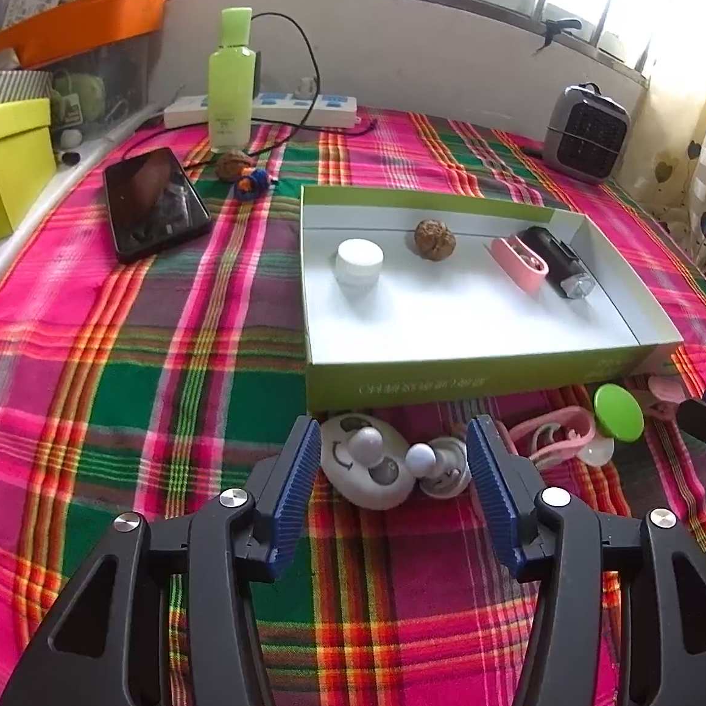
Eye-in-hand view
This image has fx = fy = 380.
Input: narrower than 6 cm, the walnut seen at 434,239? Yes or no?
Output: yes
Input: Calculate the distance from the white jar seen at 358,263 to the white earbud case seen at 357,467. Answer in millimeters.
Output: 116 mm
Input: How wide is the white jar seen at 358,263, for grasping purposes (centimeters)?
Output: 3 cm
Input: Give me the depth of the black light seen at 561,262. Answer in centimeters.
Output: 25 cm
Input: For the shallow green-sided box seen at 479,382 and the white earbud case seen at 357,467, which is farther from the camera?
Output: the shallow green-sided box
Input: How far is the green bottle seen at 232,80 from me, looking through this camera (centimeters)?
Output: 27 cm
